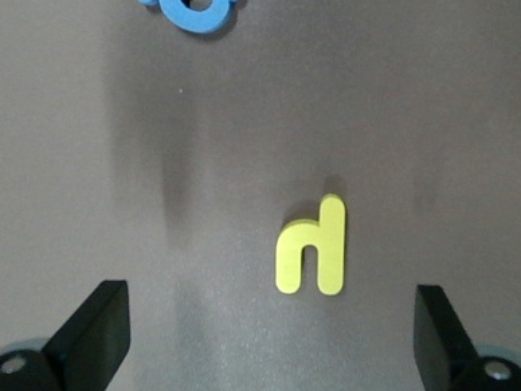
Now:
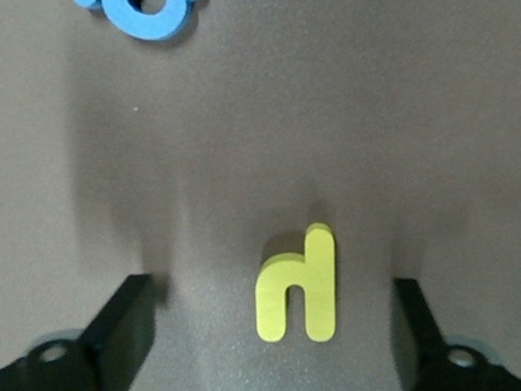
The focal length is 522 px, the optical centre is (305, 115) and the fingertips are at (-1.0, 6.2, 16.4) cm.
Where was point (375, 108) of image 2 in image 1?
[384, 97]
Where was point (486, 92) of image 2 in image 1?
[479, 87]
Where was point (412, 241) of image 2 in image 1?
[412, 214]
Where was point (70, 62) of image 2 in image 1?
[127, 49]
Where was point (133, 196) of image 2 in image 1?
[174, 165]
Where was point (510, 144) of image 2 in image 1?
[498, 132]
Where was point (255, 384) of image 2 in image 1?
[271, 333]
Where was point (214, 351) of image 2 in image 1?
[237, 302]
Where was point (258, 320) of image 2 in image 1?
[277, 275]
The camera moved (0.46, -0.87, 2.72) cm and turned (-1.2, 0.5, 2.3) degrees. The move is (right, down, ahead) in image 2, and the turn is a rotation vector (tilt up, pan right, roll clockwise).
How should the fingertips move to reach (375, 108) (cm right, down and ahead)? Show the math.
In image 1: (384, 97)
Lens distortion: small
Corrected for the turn = (384, 97) rotated by (1.2, -0.5, -2.3) degrees = (378, 83)
Shift in y = 83 - 108 = -25 px
Pixels from centre = 83 - 115 = -32 px
Depth = (focal length · move down - pixels from centre · move ahead) / shift = (522 · (-0.87) - (-32) · 2.72) / (-25) = (-454.14 - (-87.04)) / (-25) = -367.1 / (-25) = 14.7 cm
Right of the camera = (x - centre x) · depth / focal length = (375 - 305) · 14.7 / 522 = 2.0 cm
Down from the camera = (y - centre y) · depth / focal length = (108 - 115) · 14.7 / 522 = -0.2 cm
Offset = (right, down, depth) - fingertips = (2.0, -0.2, 14.7) - (-1.0, 6.2, 16.4) = (3.0, -6.4, -1.7) cm
Between the fingers? no
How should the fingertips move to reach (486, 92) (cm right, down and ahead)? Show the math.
In image 1: (479, 87)
Lens distortion: small
Corrected for the turn = (479, 87) rotated by (1.2, -0.5, -2.3) degrees = (473, 69)
Shift in y = 69 - 92 = -23 px
Pixels from centre = 69 - 115 = -46 px
Depth = (focal length · move down - pixels from centre · move ahead) / shift = (522 · (-0.87) - (-46) · 2.72) / (-23) = (-454.14 - (-125.12)) / (-23) = -329.02 / (-23) = 14.3 cm
Right of the camera = (x - centre x) · depth / focal length = (486 - 305) · 14.3 / 522 = 5.0 cm
Down from the camera = (y - centre y) · depth / focal length = (92 - 115) · 14.3 / 522 = -0.6 cm
Offset = (right, down, depth) - fingertips = (5.0, -0.6, 14.3) - (-1.0, 6.2, 16.4) = (6.0, -6.8, -2.1) cm
Between the fingers? no
